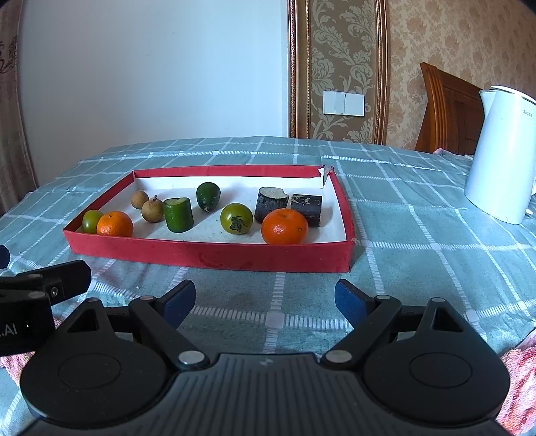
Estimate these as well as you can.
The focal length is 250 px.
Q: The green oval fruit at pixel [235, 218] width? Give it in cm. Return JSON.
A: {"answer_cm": 3.5}
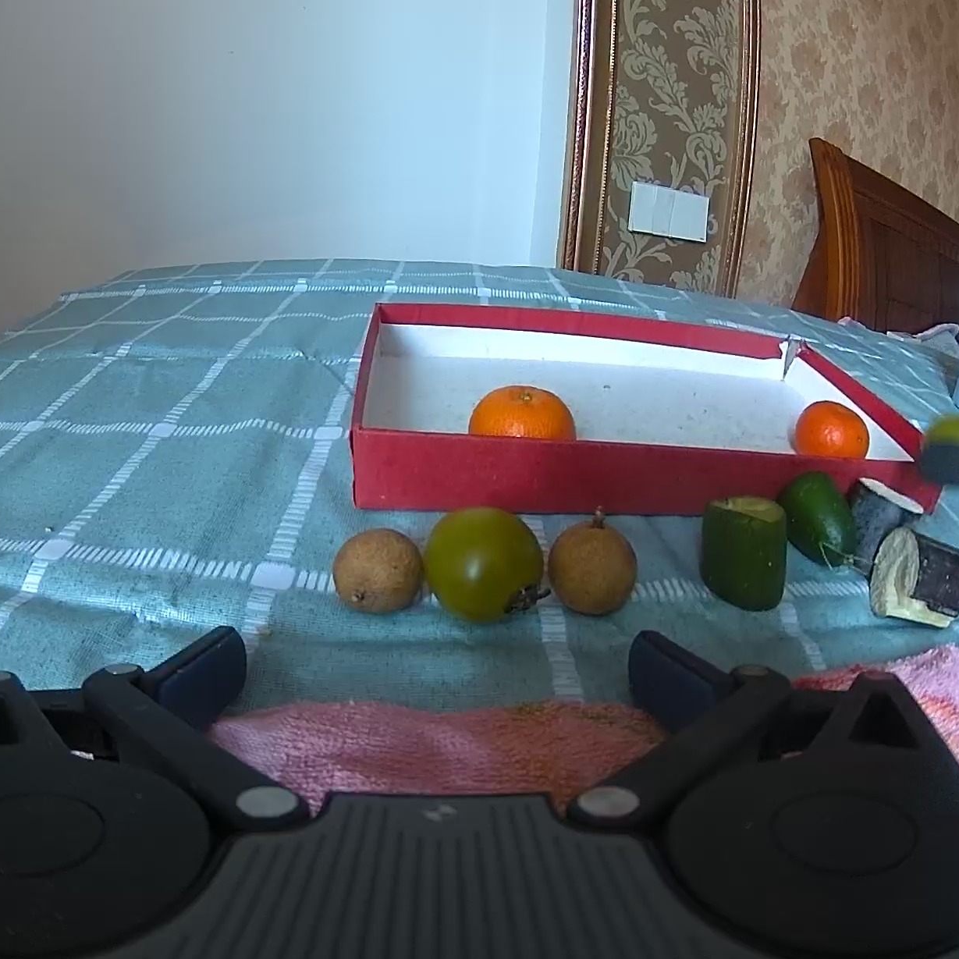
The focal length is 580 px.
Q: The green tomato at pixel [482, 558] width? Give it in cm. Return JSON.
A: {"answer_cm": 3.4}
